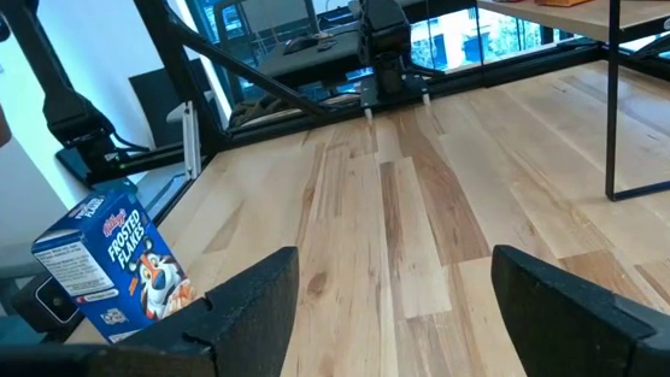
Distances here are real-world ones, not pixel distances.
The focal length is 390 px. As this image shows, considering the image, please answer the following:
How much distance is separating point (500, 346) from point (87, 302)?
0.299 m

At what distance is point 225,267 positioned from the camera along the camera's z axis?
41.8 centimetres

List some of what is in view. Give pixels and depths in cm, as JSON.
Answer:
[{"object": "monitor", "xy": [265, 6], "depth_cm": 169.1}]

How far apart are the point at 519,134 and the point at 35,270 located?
80.4cm

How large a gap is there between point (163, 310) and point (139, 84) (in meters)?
3.714

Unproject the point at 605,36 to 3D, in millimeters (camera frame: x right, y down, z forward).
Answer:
(206, -116, 283)

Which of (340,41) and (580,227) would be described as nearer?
(580,227)

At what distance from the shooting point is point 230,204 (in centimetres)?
55.6

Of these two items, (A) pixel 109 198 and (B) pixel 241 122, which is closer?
(A) pixel 109 198

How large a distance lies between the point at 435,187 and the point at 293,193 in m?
0.193

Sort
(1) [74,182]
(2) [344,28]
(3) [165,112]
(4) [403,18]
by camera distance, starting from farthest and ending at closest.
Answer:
1. (3) [165,112]
2. (1) [74,182]
3. (2) [344,28]
4. (4) [403,18]

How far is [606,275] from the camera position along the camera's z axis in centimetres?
26.4

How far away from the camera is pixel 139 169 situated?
82.8cm

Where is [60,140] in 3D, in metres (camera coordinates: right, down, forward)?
(-0.517, -0.091, 0.775)

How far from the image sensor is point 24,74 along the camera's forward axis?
2735mm

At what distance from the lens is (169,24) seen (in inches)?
26.78

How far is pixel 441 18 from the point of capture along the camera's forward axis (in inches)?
41.45

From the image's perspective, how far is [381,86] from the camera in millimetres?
713
